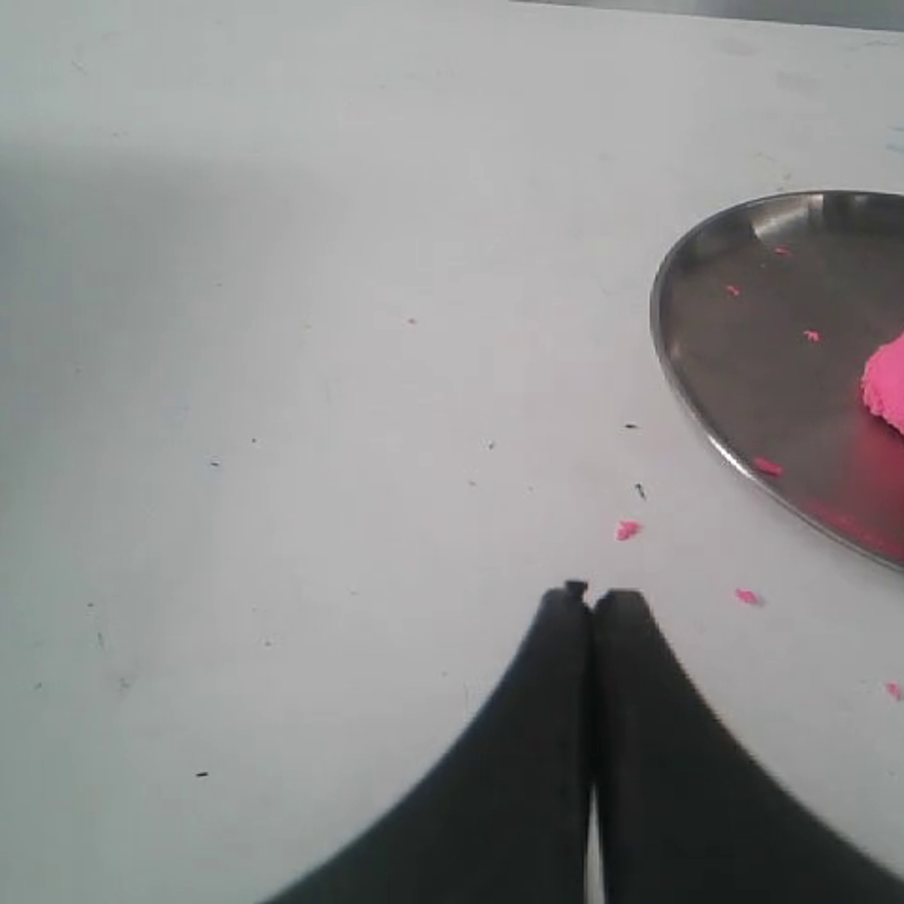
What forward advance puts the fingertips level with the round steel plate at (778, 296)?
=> 31.7 cm.
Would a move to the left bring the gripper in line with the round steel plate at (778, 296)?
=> No.
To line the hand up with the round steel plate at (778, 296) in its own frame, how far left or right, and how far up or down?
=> 8.9 cm right, 2.9 cm down.
